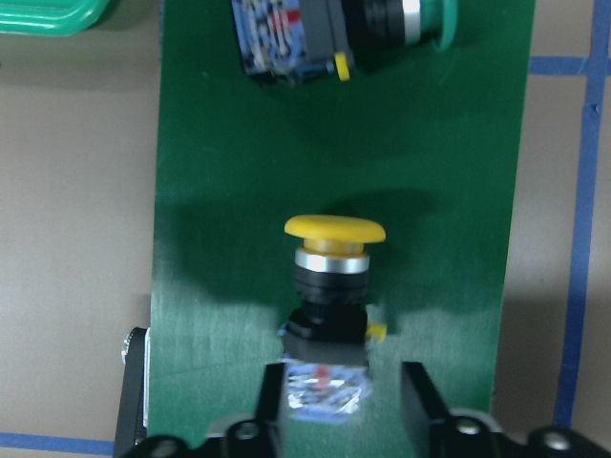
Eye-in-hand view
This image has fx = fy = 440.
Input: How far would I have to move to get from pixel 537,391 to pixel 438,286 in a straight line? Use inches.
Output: about 5.3 inches
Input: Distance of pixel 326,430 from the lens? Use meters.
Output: about 0.191 meters
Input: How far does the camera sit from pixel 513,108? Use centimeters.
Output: about 17.0 centimeters
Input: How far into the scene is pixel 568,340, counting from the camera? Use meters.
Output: about 0.255 meters
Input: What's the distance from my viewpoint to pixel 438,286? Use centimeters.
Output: about 18.0 centimeters
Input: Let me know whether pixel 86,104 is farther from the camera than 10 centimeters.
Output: yes
